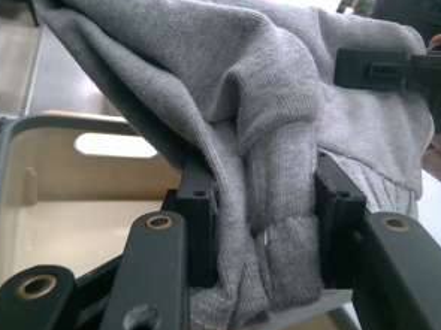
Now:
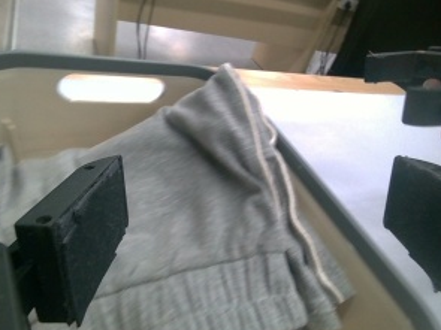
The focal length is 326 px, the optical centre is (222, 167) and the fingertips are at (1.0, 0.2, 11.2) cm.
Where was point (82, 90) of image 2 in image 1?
[94, 146]
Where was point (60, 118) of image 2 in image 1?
[74, 169]
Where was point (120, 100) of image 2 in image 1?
[125, 155]
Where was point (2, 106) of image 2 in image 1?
[29, 157]
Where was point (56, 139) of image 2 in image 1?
[68, 188]
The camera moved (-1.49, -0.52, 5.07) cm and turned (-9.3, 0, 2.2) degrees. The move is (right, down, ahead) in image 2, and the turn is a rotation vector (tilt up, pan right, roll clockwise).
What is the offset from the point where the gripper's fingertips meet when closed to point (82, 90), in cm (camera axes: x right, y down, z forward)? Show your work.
In image 1: (94, 146)
Lens distortion: small
Corrected for the turn = (94, 146) rotated by (9.3, 0, -2.2) degrees = (89, 97)
Shift in x = 89 - 82 = 7 px, too small to triangulate
Estimated depth ≈ 27.8 cm
Right of the camera = (x - centre x) · depth / focal length = (82 - 222) · 27.8 / 326 = -11.9 cm
Down from the camera = (y - centre y) · depth / focal length = (90 - 167) · 27.8 / 326 = -6.6 cm
From the fingertips = (right, down, depth) - fingertips = (-11.9, -6.6, 27.8) - (1.0, 0.2, 11.2) = (-12.9, -6.8, 16.6) cm
Would the fingertips close on that exact spot? no
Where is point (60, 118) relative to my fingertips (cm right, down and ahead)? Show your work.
In image 1: (74, 169)
Lens distortion: small, but the point shifts too little to triangulate reliably
Estimated depth ≈ 26.3 cm
Right of the camera = (x - centre x) · depth / focal length = (60 - 222) · 26.3 / 326 = -13.1 cm
Down from the camera = (y - centre y) · depth / focal length = (118 - 167) · 26.3 / 326 = -4.0 cm
From the fingertips = (right, down, depth) - fingertips = (-13.1, -4.0, 26.3) - (1.0, 0.2, 11.2) = (-14.1, -4.2, 15.1) cm
Would the fingertips close on that exact spot? no
